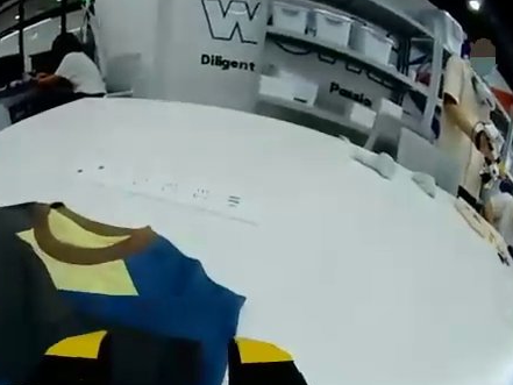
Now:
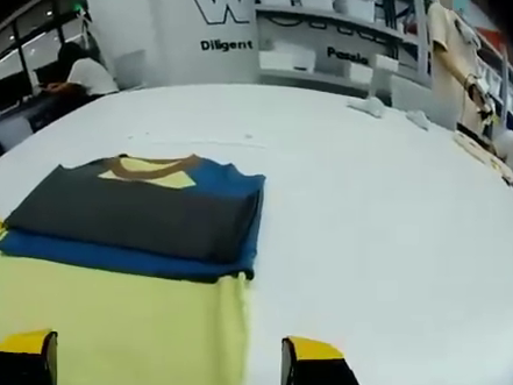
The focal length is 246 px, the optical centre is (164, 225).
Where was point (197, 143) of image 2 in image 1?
[161, 201]
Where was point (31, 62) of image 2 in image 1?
[30, 46]
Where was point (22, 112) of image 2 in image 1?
[3, 99]
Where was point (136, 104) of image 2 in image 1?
[110, 117]
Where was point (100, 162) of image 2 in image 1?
[30, 207]
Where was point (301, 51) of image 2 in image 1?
[304, 82]
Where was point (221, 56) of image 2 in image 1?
[220, 73]
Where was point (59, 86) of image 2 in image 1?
[47, 77]
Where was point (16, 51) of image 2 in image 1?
[17, 33]
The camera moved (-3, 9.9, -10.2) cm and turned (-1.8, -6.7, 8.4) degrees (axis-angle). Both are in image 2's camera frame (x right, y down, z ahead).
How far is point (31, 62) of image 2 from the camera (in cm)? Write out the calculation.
In image 1: (30, 46)
Lens distortion: too large to triangulate
Depth ≈ 300.4 cm
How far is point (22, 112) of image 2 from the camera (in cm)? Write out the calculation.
In image 1: (3, 99)
Lens distortion: too large to triangulate
Depth ≈ 170.7 cm
